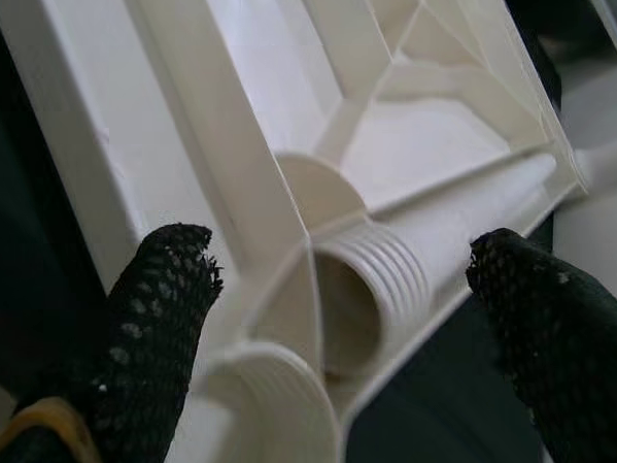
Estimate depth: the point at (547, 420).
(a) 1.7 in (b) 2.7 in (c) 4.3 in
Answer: (b) 2.7 in
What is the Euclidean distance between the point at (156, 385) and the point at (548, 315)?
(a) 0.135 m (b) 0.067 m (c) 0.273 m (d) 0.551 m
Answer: (b) 0.067 m
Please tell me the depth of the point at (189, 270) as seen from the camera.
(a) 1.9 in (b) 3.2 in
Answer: (b) 3.2 in
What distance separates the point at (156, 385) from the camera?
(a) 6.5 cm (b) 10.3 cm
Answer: (a) 6.5 cm
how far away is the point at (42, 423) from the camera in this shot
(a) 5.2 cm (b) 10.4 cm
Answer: (a) 5.2 cm
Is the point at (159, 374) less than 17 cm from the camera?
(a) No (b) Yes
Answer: (b) Yes
